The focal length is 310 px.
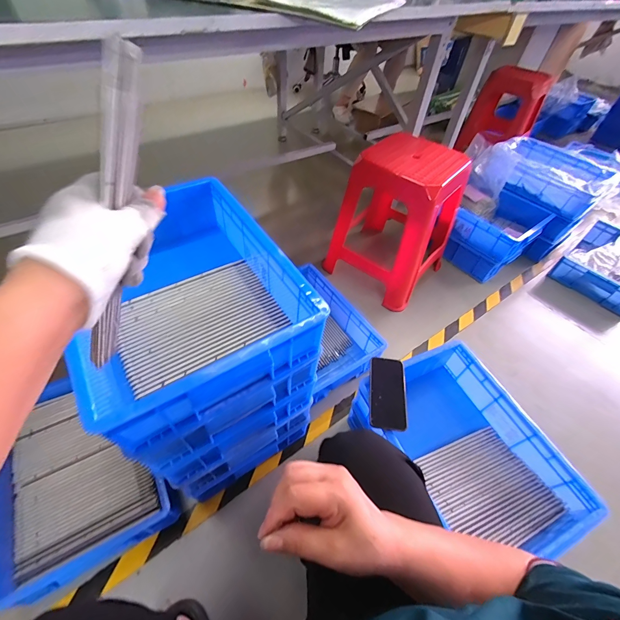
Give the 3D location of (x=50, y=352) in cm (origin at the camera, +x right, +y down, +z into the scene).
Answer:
(-16.0, 2.6, 19.4)

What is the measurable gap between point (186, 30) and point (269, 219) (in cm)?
173.8

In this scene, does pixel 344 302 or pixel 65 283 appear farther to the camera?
pixel 344 302

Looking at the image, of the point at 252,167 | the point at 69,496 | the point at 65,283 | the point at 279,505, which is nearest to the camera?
the point at 65,283

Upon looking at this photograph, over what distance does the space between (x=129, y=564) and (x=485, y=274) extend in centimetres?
134.1

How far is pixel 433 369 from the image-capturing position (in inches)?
32.12

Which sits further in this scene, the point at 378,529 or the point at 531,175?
the point at 531,175

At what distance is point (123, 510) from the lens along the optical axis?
0.647 metres

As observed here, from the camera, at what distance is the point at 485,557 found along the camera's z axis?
32.2cm

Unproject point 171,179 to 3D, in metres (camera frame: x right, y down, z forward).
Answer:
(-0.911, -0.856, 2.064)

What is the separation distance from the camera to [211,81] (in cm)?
210.5

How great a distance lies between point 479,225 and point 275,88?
1.253 m

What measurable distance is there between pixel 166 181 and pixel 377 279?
1.691m

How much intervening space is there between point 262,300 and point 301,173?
1504 millimetres

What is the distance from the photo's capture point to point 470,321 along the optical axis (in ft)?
3.567

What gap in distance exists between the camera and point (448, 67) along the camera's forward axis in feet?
7.266

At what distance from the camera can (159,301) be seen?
0.537 meters

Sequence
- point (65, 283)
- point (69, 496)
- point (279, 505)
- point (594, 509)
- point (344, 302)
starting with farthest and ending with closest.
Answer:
point (344, 302) → point (69, 496) → point (594, 509) → point (279, 505) → point (65, 283)

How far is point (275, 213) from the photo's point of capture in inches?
85.85

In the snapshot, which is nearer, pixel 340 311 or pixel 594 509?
pixel 594 509

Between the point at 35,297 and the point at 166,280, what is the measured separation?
0.489 metres

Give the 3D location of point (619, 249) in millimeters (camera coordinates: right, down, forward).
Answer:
(1150, -223, 1166)

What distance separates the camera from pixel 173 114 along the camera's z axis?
221.2 centimetres
